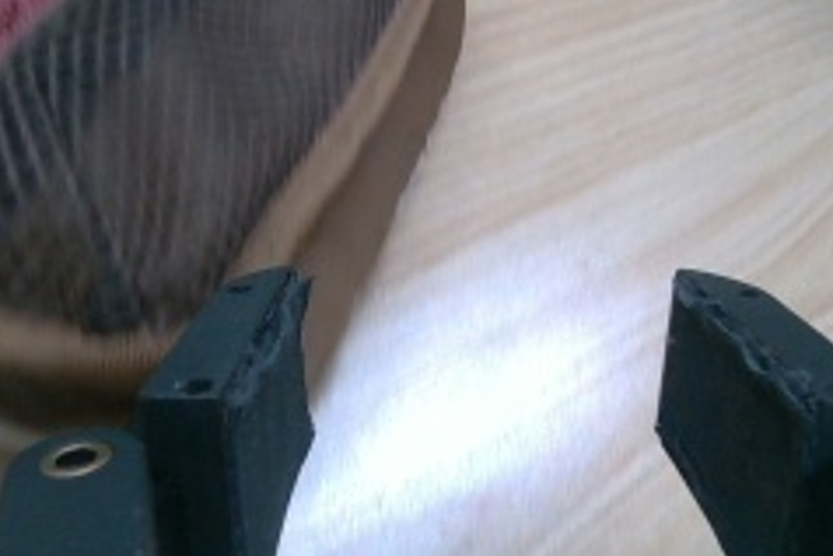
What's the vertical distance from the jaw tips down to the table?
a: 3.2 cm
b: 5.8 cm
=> b: 5.8 cm
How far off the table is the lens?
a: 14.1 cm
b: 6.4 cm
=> a: 14.1 cm
